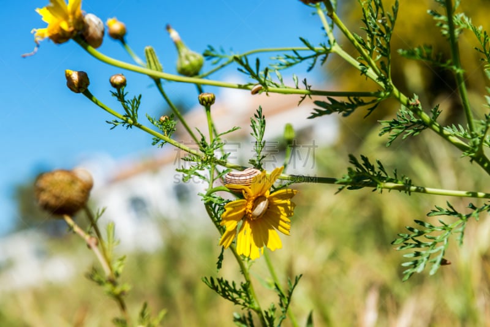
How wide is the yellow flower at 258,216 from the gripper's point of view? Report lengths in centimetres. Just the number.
3.7
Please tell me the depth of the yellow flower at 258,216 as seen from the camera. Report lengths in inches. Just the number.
9.5
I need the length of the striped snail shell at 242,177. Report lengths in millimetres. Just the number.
13
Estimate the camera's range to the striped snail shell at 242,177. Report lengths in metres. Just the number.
0.227
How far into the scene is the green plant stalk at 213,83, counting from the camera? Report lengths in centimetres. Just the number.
22.0
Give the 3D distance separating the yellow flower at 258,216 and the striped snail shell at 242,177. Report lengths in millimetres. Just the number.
21
